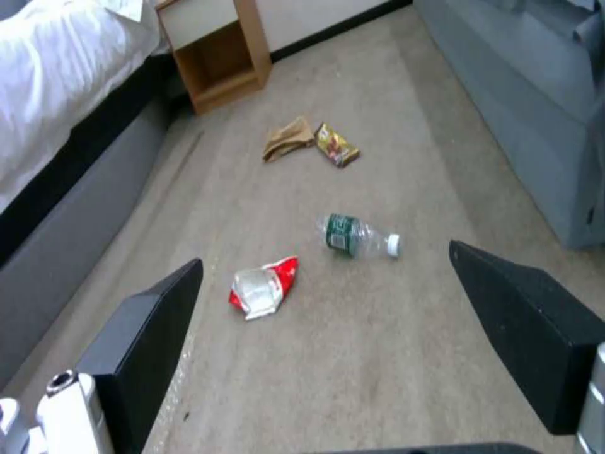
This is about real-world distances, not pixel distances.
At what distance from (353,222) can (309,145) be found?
0.457 m

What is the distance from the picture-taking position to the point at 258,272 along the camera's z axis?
653 millimetres

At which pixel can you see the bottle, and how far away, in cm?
(357, 235), 64.2 cm

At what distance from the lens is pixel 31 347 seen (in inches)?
34.02

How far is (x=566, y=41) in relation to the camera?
389 millimetres

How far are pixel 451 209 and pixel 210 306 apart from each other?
560 mm

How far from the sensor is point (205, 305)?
0.737 metres

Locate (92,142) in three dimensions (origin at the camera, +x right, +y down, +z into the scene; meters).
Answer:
(-0.768, -0.226, 1.134)

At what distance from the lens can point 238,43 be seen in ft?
5.935

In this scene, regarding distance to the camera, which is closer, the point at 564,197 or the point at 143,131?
the point at 564,197

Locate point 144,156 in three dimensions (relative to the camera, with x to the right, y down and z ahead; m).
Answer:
(-0.715, -0.228, 1.399)

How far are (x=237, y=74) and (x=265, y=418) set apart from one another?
58.78 inches

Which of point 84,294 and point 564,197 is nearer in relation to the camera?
point 564,197

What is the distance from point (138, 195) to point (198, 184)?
1.054 feet

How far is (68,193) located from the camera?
100.9 cm

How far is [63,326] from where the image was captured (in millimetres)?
893

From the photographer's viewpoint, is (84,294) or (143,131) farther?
(143,131)

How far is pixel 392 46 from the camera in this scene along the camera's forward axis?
138.0 cm
